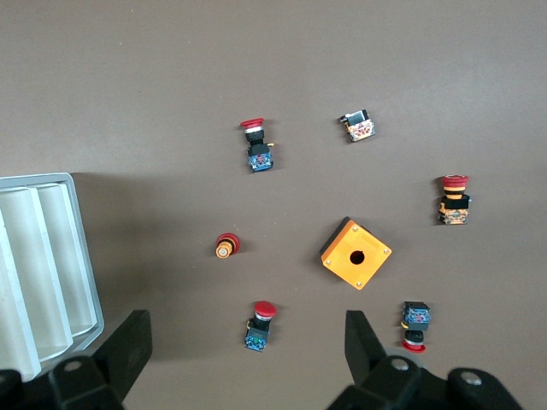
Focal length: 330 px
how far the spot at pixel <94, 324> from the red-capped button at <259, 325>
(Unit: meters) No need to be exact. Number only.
0.29
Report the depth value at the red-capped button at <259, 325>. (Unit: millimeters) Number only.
562
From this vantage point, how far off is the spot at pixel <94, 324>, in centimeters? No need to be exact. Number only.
57
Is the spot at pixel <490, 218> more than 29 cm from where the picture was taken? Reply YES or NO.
YES
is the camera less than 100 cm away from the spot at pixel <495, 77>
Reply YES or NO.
YES
